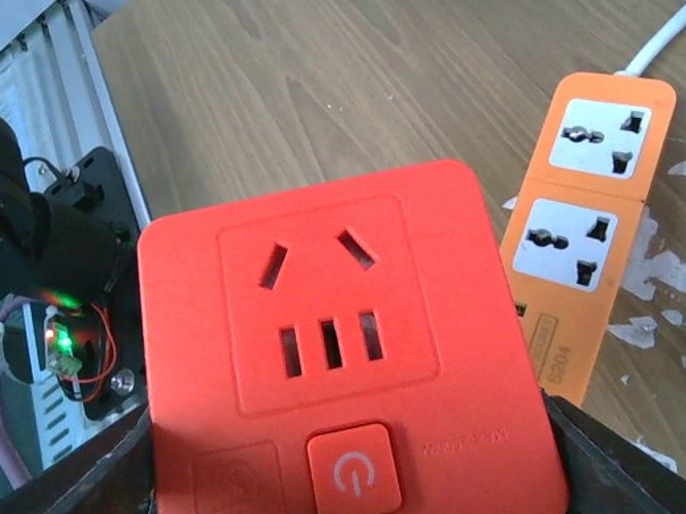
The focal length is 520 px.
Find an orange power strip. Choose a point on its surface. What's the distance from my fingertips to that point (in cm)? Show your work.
Where the fingertips would meet: at (358, 424), depth ≈ 9.6 cm
Orange power strip: at (572, 225), depth ≈ 21.2 cm
Ahead = object depth - fingertip depth = 21.2 - 9.6 = 11.6 cm
Right of the fingertips ≈ 8.9 cm
Down from the fingertips ≈ -4.2 cm
Straight-line distance = sqrt(ahead^2 + right^2 + down^2) = sqrt(11.6^2 + 8.9^2 + (-4.2)^2) = 15.2 cm
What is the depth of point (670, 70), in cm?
24.7
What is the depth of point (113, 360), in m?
0.319
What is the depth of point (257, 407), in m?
0.078
